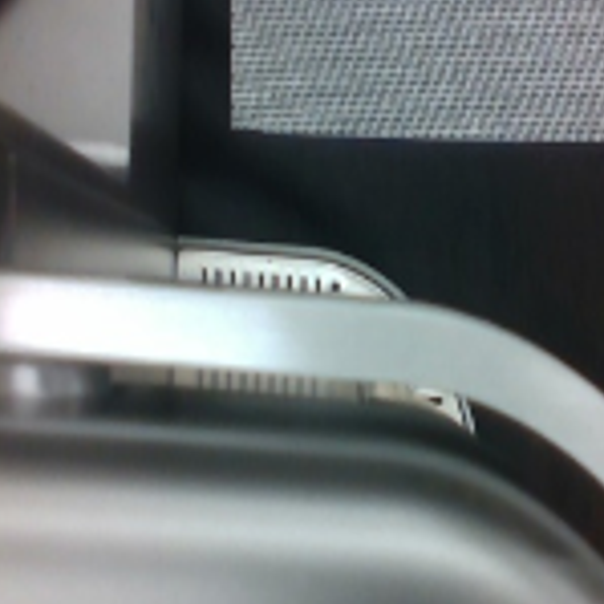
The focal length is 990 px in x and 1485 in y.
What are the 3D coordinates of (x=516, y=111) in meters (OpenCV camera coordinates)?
(0.092, -0.054, 0.422)

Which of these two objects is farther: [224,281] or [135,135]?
[224,281]

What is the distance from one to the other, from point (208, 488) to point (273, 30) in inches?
12.44

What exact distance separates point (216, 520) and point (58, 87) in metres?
0.187

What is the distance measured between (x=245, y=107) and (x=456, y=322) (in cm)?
29.8

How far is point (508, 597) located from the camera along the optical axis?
11.3 centimetres

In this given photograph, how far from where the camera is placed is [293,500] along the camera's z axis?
11.6 cm

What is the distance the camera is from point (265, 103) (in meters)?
0.419

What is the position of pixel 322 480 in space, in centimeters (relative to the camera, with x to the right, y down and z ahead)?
(0.2, 1.4, 11.8)

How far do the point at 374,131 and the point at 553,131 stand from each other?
0.251 feet

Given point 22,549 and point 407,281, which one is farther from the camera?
point 407,281

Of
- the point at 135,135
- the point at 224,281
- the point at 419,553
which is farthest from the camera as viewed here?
the point at 224,281

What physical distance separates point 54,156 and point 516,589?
0.121 meters

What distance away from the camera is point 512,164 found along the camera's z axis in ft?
1.381

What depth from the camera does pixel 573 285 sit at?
0.421 meters

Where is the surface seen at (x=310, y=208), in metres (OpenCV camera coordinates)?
(0.003, -0.026, 0.419)

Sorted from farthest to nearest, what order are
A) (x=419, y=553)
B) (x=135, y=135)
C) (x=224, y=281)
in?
1. (x=224, y=281)
2. (x=135, y=135)
3. (x=419, y=553)

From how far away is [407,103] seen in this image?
1.381 feet

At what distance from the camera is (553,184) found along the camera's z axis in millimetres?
421

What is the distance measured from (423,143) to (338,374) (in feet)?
0.983

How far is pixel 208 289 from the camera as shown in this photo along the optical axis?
129 millimetres

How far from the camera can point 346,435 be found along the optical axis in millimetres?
126

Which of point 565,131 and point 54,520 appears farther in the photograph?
point 565,131
